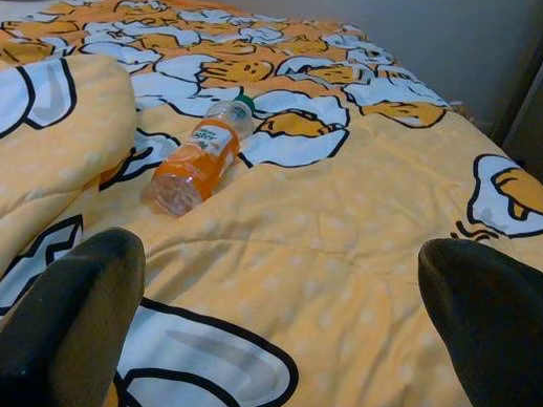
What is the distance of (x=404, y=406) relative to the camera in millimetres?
289

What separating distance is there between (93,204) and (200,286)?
0.348 feet

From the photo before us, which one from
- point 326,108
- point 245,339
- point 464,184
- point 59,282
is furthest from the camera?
point 326,108

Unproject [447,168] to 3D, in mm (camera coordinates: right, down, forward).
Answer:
(197, -39, 495)

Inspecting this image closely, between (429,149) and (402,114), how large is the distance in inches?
4.00

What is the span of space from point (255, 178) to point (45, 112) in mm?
201

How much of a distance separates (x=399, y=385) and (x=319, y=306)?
74mm

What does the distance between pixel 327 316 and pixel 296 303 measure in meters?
0.024

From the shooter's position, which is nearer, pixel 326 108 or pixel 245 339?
pixel 245 339

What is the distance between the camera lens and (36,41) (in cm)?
74.0

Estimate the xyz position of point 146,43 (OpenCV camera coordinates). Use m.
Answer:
(-0.247, -0.313, 0.838)

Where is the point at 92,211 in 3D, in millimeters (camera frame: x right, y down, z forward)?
(-137, 6, 323)

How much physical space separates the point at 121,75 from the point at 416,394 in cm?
41.5

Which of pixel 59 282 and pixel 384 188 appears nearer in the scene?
pixel 59 282

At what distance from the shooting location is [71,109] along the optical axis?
0.384 metres

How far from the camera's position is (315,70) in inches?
31.23

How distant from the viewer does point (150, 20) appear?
103.0 centimetres

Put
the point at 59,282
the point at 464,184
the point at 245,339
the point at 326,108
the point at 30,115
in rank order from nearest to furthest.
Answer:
the point at 59,282, the point at 245,339, the point at 30,115, the point at 464,184, the point at 326,108

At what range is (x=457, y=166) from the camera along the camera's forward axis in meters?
0.504

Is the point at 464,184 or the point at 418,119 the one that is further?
the point at 418,119

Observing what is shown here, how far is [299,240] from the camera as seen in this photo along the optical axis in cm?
35.2

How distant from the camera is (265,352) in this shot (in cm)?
28.7

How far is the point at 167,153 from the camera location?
0.442m
